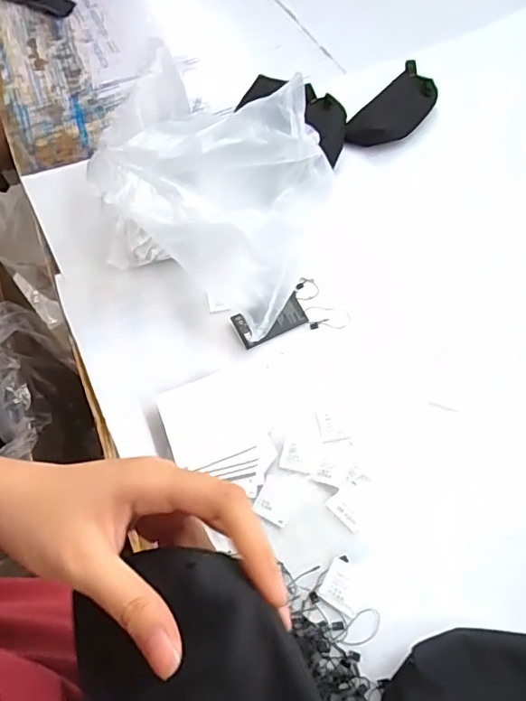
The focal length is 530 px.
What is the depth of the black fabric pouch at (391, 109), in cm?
89.3
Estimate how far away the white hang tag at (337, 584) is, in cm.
51.3
